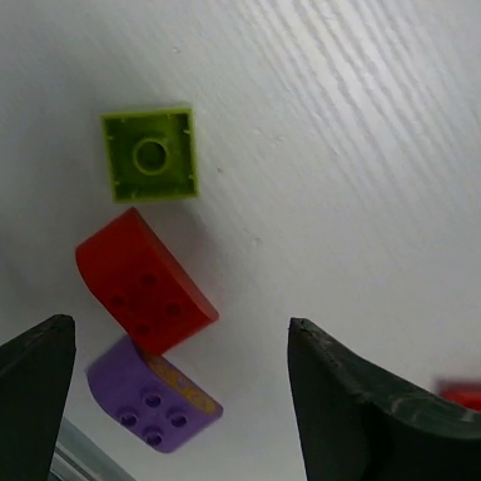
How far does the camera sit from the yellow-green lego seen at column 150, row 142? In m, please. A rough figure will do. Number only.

0.17

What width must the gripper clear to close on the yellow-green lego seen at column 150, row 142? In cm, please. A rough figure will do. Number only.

3

